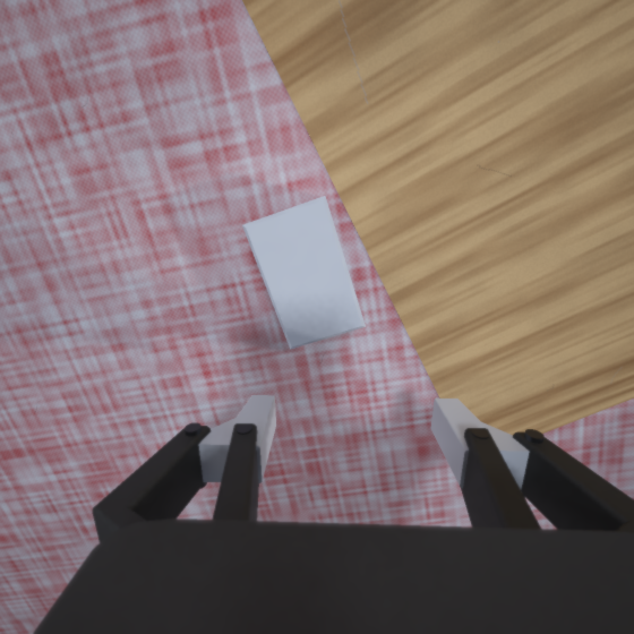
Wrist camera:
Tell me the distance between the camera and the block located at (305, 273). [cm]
Approx. 12.1cm
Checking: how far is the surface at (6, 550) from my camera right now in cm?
Approx. 21.0cm
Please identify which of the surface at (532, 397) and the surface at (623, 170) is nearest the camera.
The surface at (623, 170)
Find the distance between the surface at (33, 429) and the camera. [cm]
Approx. 18.1cm
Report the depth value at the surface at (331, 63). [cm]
Approx. 12.4cm
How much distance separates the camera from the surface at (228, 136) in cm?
Approx. 13.4cm
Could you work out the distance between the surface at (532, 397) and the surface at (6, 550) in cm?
Approx. 32.4cm
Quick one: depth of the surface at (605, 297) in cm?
Approx. 14.8cm
